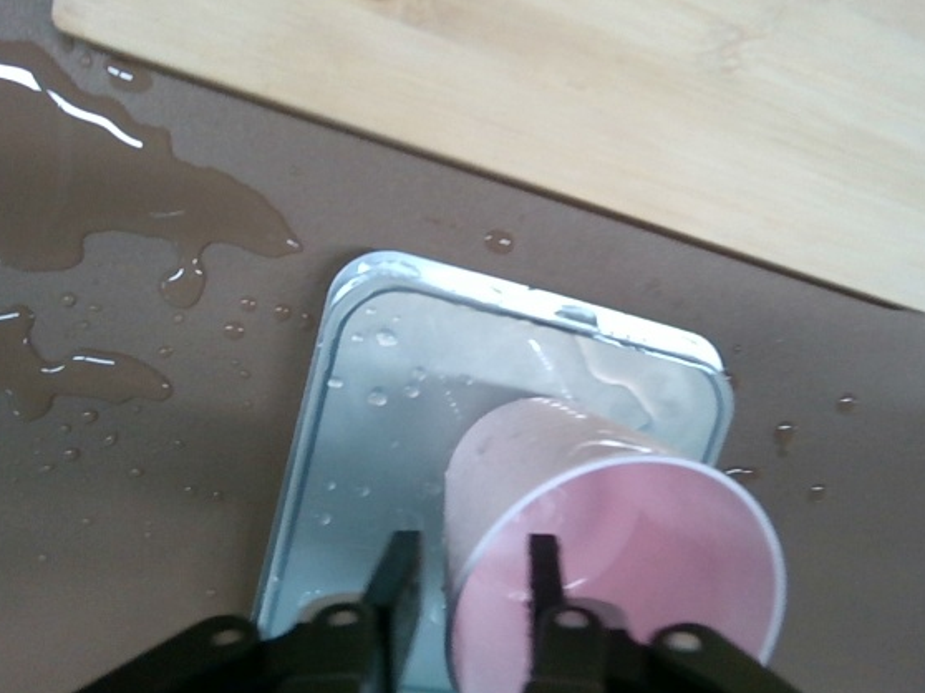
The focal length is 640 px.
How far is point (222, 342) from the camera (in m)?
0.226
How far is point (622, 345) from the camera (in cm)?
21.4
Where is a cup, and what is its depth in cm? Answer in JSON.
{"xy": [665, 542], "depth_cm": 19.3}
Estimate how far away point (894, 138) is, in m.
0.243
